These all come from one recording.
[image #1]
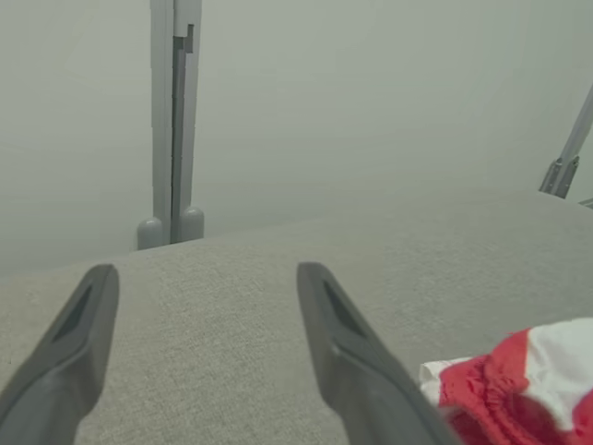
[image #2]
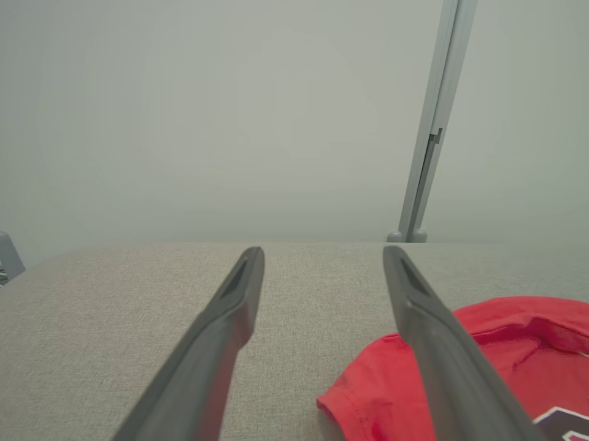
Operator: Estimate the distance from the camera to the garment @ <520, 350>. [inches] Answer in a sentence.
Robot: The garment @ <520, 350> lies at roughly 8.1in from the camera.
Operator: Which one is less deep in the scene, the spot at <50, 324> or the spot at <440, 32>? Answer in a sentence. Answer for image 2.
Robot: Between the spot at <440, 32> and the spot at <50, 324>, the nearer to the camera turns out to be the spot at <50, 324>.
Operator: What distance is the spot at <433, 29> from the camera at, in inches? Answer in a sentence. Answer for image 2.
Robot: The camera depth at the spot at <433, 29> is 22.5in.
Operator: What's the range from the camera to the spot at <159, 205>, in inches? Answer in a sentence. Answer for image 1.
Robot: The distance between the lens and the spot at <159, 205> is 25.8in.
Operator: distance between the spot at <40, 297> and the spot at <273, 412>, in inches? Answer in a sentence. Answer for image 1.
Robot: The estimated distance from the spot at <273, 412> to the spot at <40, 297> is 7.0in.
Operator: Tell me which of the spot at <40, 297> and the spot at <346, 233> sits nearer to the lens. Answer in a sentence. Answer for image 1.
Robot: From the camera's viewpoint, the closer of the spot at <40, 297> and the spot at <346, 233> is the spot at <40, 297>.
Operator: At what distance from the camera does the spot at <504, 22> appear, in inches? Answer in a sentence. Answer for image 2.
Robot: The range from the camera to the spot at <504, 22> is 22.2in.
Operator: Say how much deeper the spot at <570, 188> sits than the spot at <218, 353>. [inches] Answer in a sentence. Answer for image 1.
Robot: The spot at <570, 188> is farther from the camera than the spot at <218, 353> by 39.2in.
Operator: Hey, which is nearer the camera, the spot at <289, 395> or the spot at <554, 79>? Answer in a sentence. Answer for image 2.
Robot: Comparing the spot at <289, 395> with the spot at <554, 79>, the nearer to the camera is the spot at <289, 395>.
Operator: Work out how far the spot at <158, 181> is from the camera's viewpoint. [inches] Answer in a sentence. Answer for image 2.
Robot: From the lens, the spot at <158, 181> is about 27.8in away.
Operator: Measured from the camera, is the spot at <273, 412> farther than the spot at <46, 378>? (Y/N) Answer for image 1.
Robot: Y
